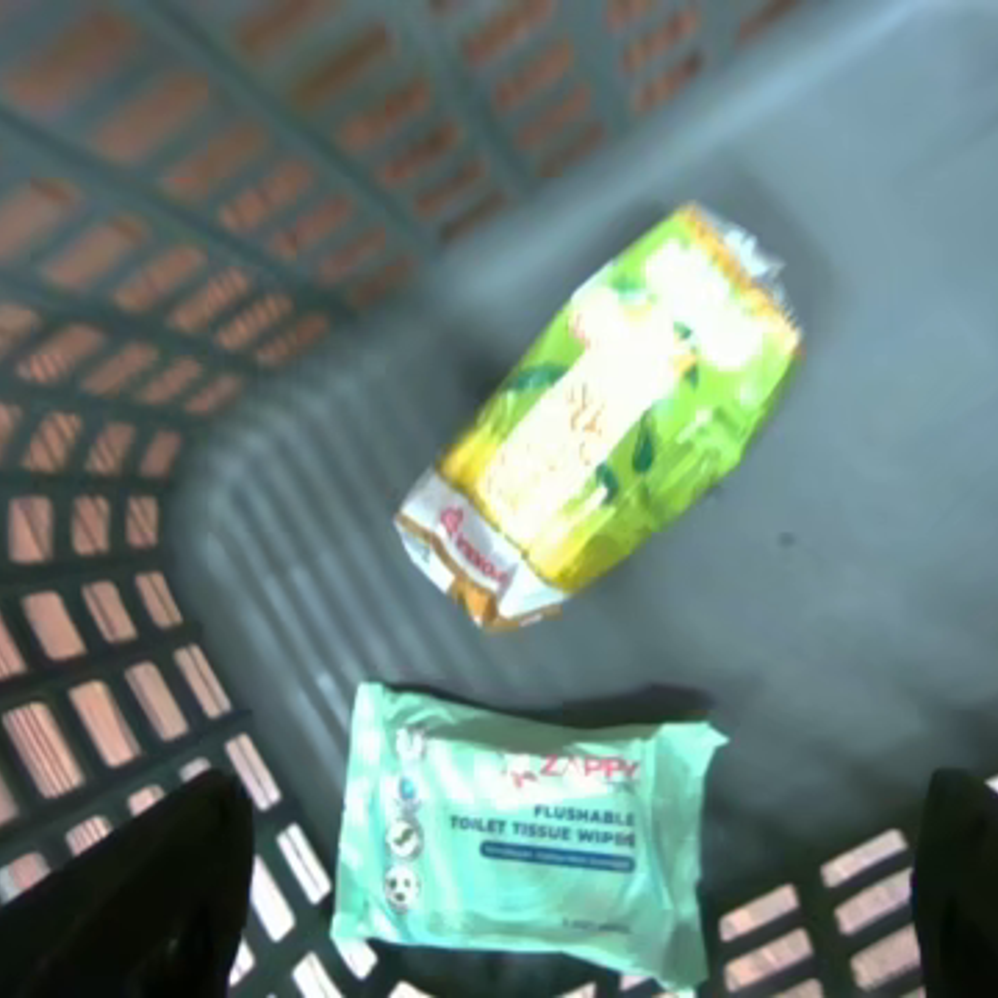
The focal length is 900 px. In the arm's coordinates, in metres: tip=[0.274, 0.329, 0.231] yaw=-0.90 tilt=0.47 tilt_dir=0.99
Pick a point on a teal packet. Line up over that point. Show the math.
Teal packet: pixel (517, 819)
Going straight down, the gripper lands at: (662, 599)
Gap right in the picture ~ -0.043 m
Gap up in the picture ~ -0.068 m
Picture right, in the arm's axes = (cos(yaw), sin(yaw)) = (cos(-0.90), sin(-0.90)) = (0.622, -0.783)
Picture up, in the arm's axes = (-sin(yaw), cos(yaw)) = (0.783, 0.622)
Move = gap right * picture right + gap up * picture up = -0.043 * (0.622, -0.783) + (-0.068) * (0.783, 0.622) = (-0.080, -0.009) m
Target = tip + move = (0.274, 0.329) + (-0.080, -0.009) = (0.194, 0.320) m
Distance to move = sqrt((-0.080)**2 + (-0.009)**2) = 0.081 m
Lined up to begin with (within 0.02 m)? 0.081 >= 0.02, so no
